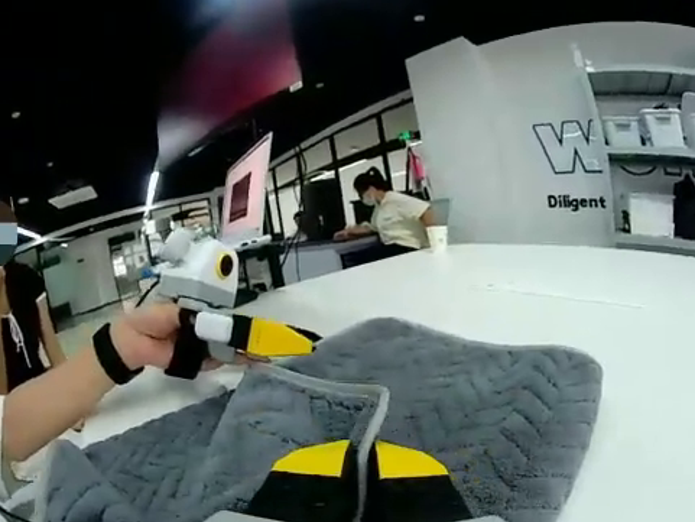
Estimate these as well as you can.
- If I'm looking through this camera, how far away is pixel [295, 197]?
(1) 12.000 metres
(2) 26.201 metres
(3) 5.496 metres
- 3
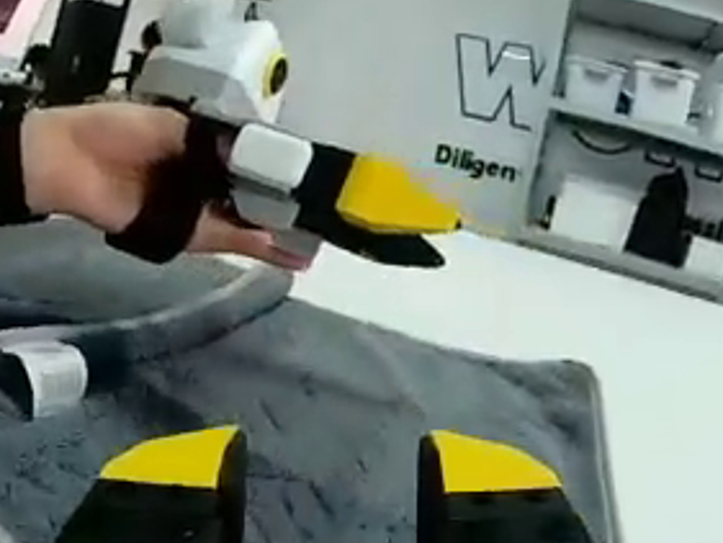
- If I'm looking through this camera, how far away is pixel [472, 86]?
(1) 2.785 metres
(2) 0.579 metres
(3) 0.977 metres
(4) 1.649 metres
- 1
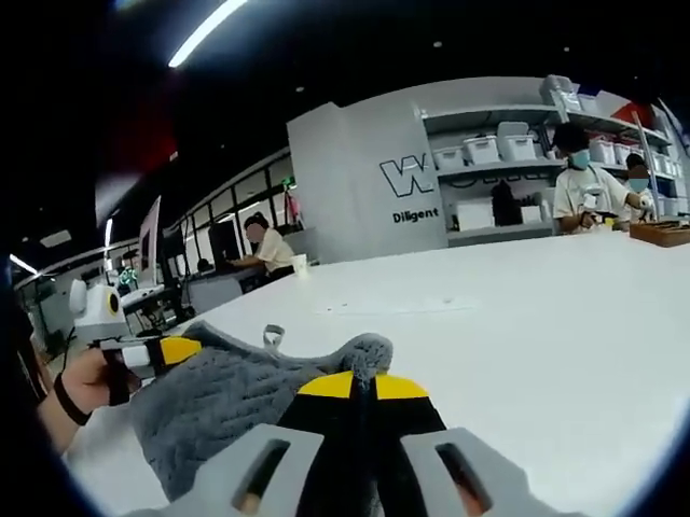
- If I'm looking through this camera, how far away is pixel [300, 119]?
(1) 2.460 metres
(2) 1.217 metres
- 1
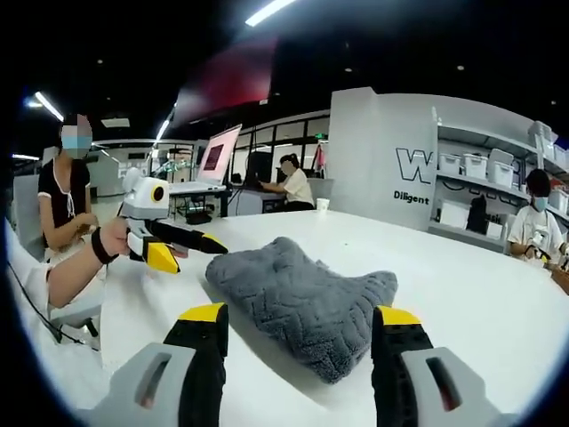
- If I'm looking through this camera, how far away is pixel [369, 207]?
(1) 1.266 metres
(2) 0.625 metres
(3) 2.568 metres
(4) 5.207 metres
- 3
